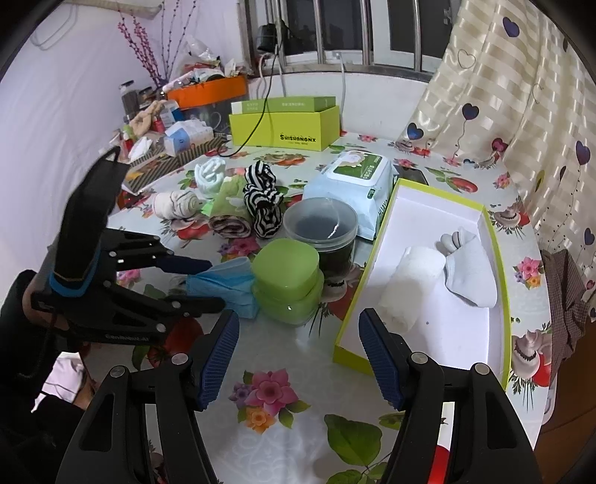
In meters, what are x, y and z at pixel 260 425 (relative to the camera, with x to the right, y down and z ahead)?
(-0.027, 0.129, 0.134)

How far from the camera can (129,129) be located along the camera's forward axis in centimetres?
65.2

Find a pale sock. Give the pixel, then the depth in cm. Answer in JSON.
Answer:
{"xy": [468, 274], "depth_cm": 17.3}

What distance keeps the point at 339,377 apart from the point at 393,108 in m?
0.619

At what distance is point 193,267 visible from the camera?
21.5 cm

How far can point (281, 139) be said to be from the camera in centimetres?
51.7

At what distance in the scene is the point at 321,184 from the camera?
26.1cm

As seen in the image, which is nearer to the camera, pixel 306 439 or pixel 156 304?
pixel 306 439

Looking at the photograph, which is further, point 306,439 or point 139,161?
point 139,161

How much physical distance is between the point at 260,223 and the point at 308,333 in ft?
0.460

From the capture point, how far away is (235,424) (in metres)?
0.134

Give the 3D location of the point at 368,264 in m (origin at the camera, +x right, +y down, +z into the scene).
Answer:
(0.065, 0.011, 0.200)

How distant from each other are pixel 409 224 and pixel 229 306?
247mm

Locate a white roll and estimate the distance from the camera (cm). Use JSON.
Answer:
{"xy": [414, 274], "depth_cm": 19.3}

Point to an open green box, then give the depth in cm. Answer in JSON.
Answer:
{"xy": [491, 238], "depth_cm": 21.9}

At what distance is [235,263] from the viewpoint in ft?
0.660

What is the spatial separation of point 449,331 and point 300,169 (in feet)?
1.222

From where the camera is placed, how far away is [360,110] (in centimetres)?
53.6

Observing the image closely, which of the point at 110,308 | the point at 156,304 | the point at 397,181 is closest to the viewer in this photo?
the point at 110,308

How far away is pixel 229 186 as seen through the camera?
31.2 cm
